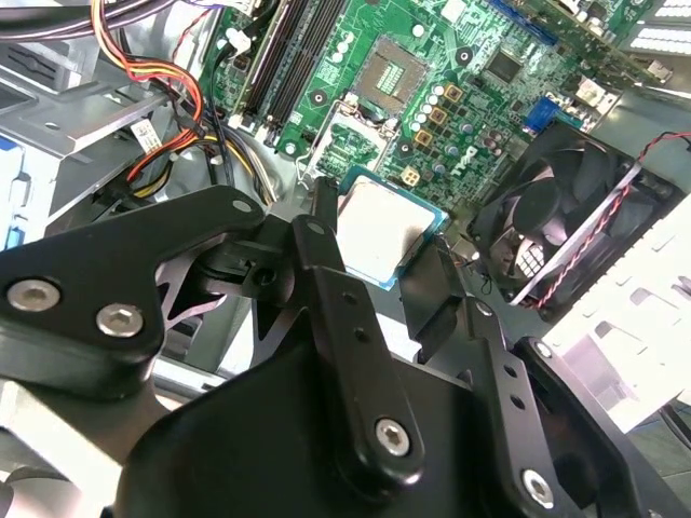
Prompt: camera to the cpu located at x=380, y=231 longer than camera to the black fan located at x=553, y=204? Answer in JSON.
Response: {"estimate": false}

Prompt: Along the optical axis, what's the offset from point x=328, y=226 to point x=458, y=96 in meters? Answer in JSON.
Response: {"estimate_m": 0.186}

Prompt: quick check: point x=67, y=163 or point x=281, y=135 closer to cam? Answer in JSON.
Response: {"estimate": "point x=67, y=163"}

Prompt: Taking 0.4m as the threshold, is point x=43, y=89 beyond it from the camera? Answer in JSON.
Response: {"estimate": false}

